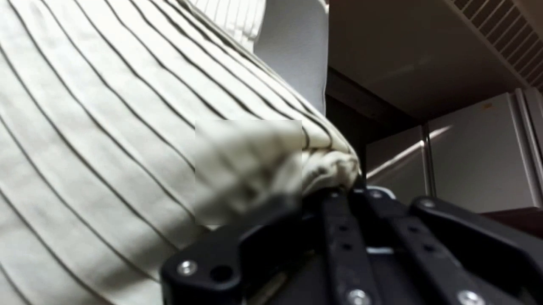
- How far back from the lens is the spot at pixel <325, 62>? Answer in mm.
- 674 mm.
- Report the depth value at the spot at pixel <484, 93>. Answer in mm.
- 1170 mm.
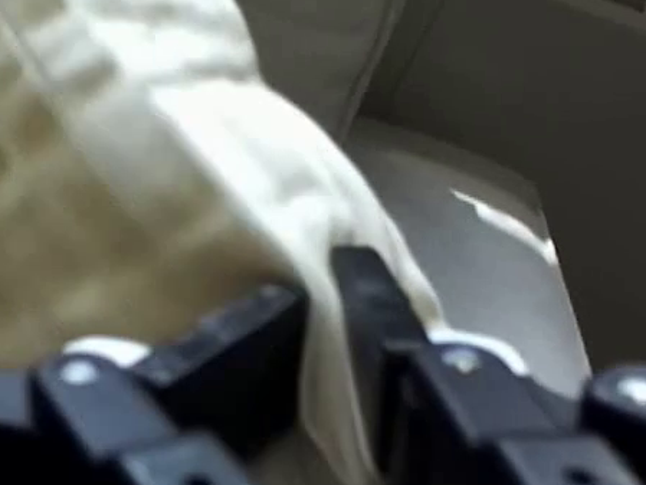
- How far back from the lens is the spot at pixel <468, 232>? Answer in mm.
- 837 mm.
- Report the depth value at the spot at pixel <573, 12>. Answer in mm.
- 895 mm.
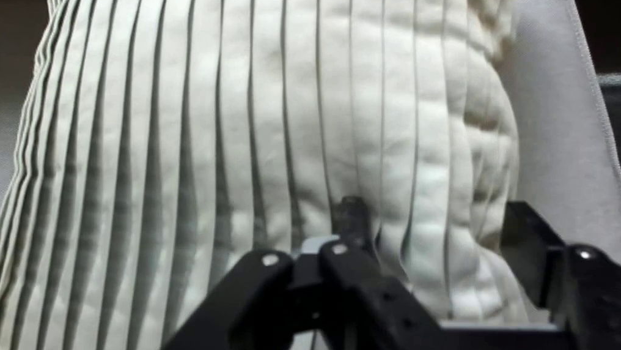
- How far back from the lens is the grey armrest @ <562, 122>? Answer in mm.
- 332 mm.
- Report the depth value at the spot at pixel <598, 43>. Answer in mm.
- 1016 mm.
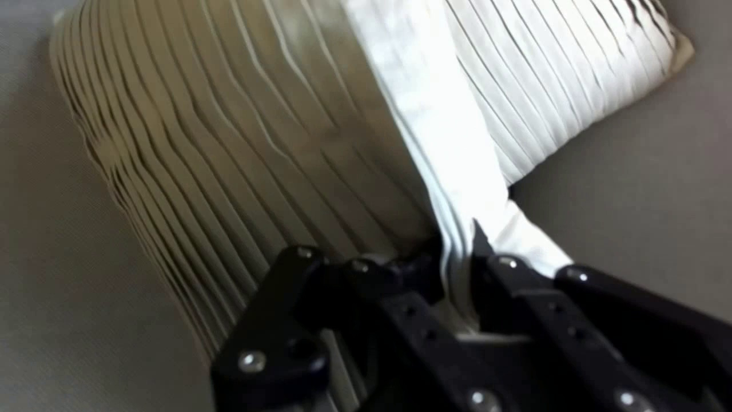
- How far back from the lens is the spot at pixel <61, 298>? Answer in mm.
- 336 mm.
- Report the depth value at the spot at pixel <189, 353>. Answer in mm.
- 378 mm.
